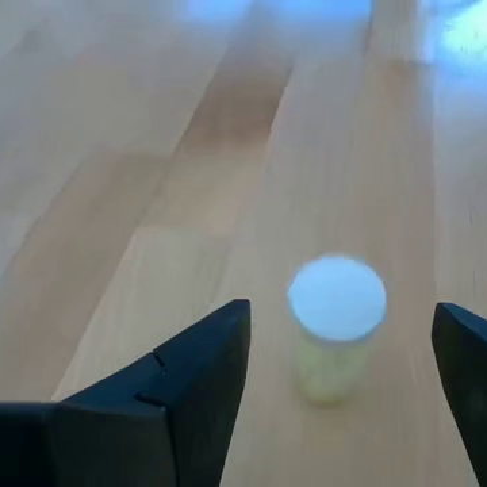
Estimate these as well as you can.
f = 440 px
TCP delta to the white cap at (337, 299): Left by 0.1 centimetres; up by 0.1 centimetres; forward by 1.1 centimetres
